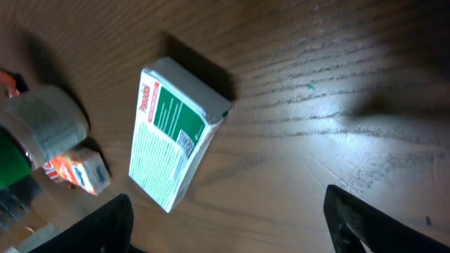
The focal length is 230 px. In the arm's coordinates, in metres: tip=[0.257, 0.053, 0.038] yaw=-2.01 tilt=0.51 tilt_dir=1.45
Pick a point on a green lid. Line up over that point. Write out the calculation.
Green lid: pixel (15, 167)
Where the gripper would land: (267, 139)
Gap right in the image ≈ -0.188 m
Gap up in the image ≈ -0.052 m
Image right, in the arm's axes = (cos(yaw), sin(yaw)) = (cos(-2.01), sin(-2.01)) = (-0.425, -0.905)
Image up, in the arm's axes = (-sin(yaw), cos(yaw)) = (0.905, -0.425)
Move = gap right × image right + gap up × image up = -0.188 × (-0.425, -0.905) + (-0.052) × (0.905, -0.425) = (0.033, 0.192) m
New position = tip + move = (0.257, 0.053) + (0.033, 0.192) = (0.290, 0.245) m
Distance to move = √(0.033² + 0.192²) = 0.195 m
Lined up to begin with (within 0.02 m)? 0.195 ≥ 0.02, so no
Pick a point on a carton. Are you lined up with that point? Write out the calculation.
Carton: pixel (181, 109)
Where the gripper would land: (267, 139)
Gap right in the image ≈ -0.042 m
Gap up in the image ≈ 0.020 m
Image right, in the arm's axes = (cos(yaw), sin(yaw)) = (cos(-2.01), sin(-2.01)) = (-0.425, -0.905)
Image up, in the arm's axes = (-sin(yaw), cos(yaw)) = (0.905, -0.425)
Move = gap right × image right + gap up × image up = -0.042 × (-0.425, -0.905) + 0.020 × (0.905, -0.425) = (0.036, 0.030) m
New position = tip + move = (0.257, 0.053) + (0.036, 0.030) = (0.293, 0.083) m
Distance to move = √(0.036² + 0.030²) = 0.047 m
Lined up (within 0.02 m)? 0.047 ≥ 0.02, so no
